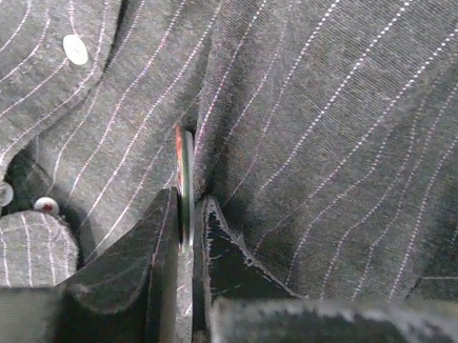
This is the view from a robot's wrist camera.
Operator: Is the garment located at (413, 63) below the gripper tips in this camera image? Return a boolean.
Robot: False
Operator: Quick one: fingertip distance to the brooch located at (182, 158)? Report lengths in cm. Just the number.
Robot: 1.5
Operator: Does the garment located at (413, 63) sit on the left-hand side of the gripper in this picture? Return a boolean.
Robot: False
